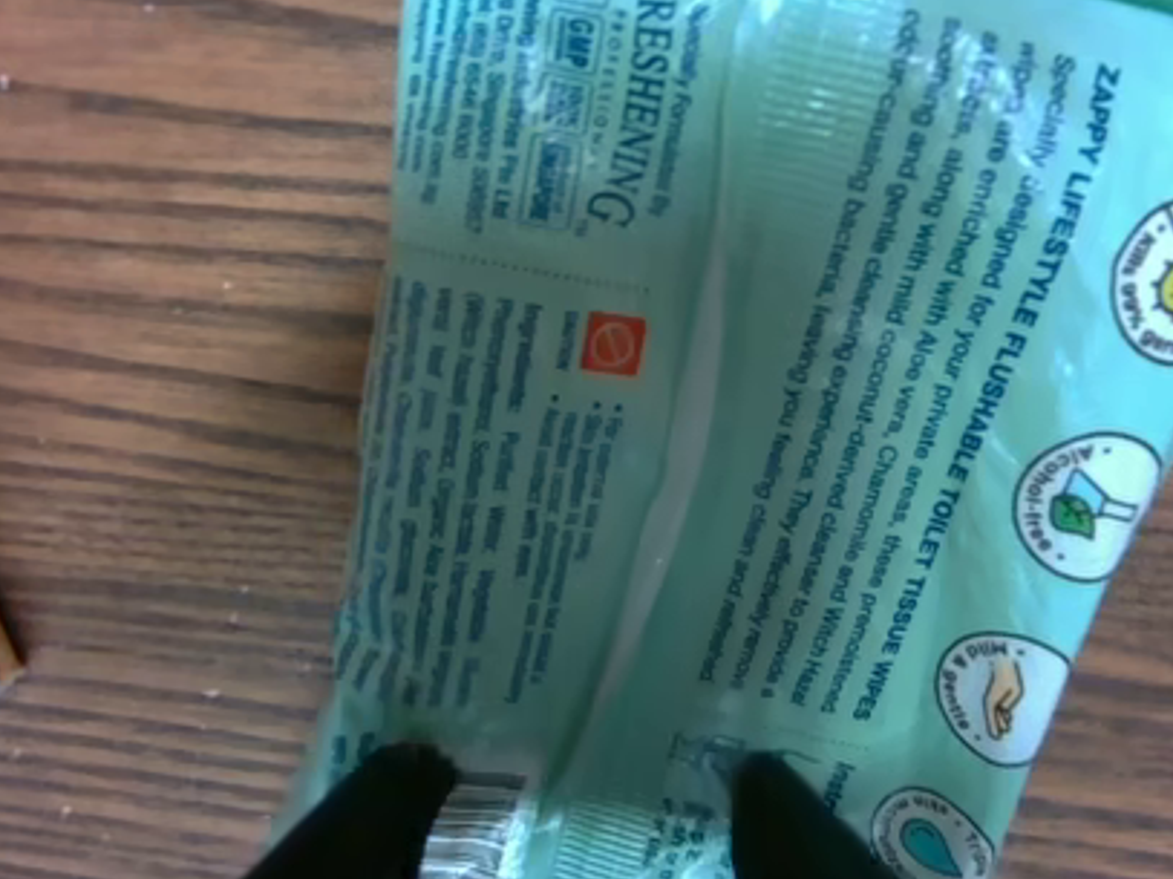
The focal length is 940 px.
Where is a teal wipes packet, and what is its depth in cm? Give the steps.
Location: (834, 185)
Endpoints: (370, 386), (1155, 497)
Span in pixels = √((1155 - 370)² + (497 - 386)²) = 793 px
Real span ≈ 6.6 cm
Distance from the camera = focal length · real span / span in pixels = 940 · 6.6 / 793 = 7.8 cm
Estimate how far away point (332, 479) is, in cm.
11.1
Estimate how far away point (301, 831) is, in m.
0.074
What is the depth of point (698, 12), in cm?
7.2
